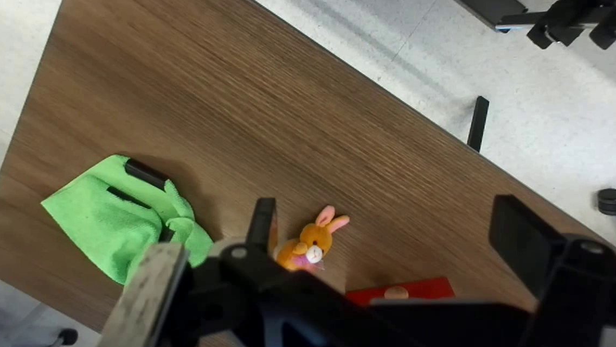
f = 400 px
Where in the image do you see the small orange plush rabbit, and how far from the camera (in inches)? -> column 310, row 244, 17.4 in
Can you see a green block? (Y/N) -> N.
